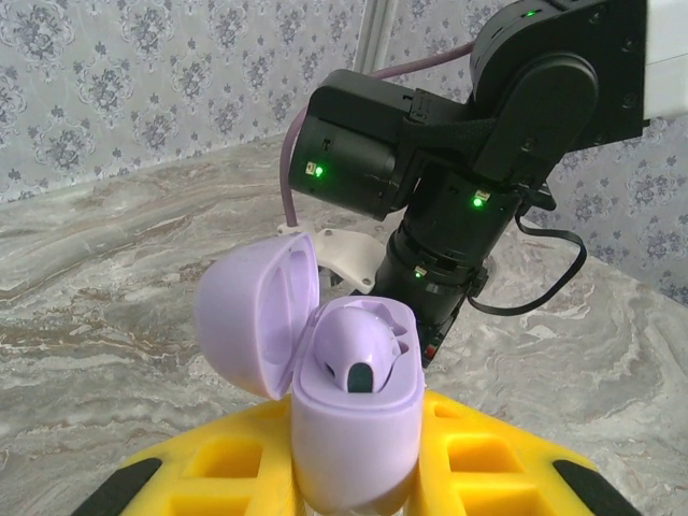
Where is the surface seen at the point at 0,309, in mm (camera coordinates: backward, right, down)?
(-358, -299, 43)

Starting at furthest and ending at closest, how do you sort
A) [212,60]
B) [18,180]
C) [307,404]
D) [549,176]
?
[549,176] → [212,60] → [18,180] → [307,404]

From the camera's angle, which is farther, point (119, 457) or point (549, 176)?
point (549, 176)

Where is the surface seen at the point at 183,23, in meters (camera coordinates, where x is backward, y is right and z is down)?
(-0.530, -0.211, -0.299)

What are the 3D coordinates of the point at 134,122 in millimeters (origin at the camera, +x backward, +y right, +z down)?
(-549, -282, -179)

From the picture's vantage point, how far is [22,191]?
489 millimetres

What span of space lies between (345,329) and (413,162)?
0.571 feet

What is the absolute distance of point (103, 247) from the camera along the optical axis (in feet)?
1.44

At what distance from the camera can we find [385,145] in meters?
0.22

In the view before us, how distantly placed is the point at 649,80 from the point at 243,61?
58.2 centimetres

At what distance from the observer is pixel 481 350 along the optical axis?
43.2cm

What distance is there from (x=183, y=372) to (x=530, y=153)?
1.003 ft

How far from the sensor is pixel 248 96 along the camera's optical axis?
67.0cm

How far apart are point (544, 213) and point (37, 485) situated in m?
0.74

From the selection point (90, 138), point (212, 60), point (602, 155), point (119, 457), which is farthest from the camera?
point (602, 155)

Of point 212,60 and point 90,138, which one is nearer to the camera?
point 90,138

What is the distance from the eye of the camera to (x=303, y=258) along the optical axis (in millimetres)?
88

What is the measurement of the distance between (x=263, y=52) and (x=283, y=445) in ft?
2.26

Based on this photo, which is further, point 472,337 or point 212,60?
point 212,60

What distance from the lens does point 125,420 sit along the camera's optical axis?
1.010 feet

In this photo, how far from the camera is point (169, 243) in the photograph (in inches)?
18.25

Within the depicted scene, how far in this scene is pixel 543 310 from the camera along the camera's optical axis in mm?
502

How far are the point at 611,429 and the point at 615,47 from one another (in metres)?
0.36
